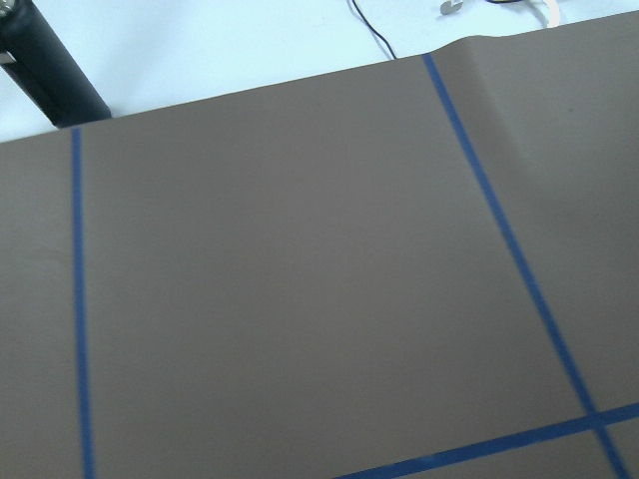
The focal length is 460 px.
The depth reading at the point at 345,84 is 50.2 cm.
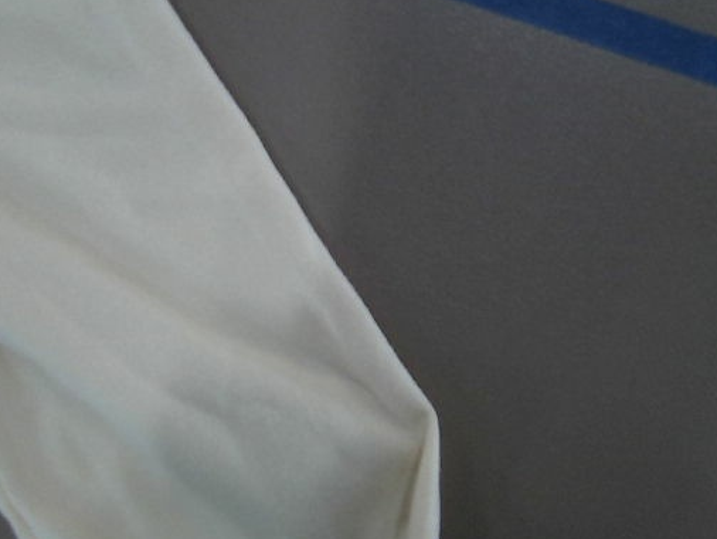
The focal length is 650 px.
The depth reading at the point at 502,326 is 15.3 cm.
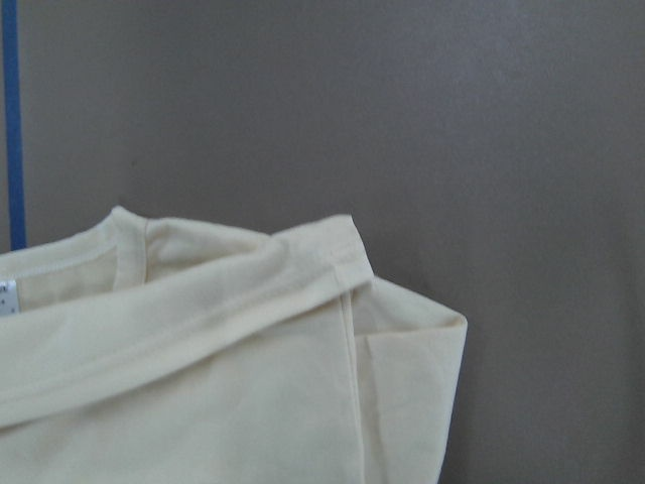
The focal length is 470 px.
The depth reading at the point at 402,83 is 23.1 cm.
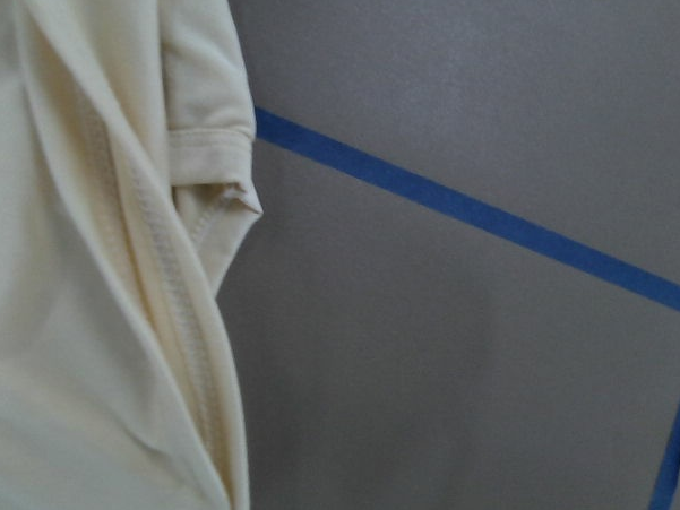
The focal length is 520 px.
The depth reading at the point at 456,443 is 19.8 cm.
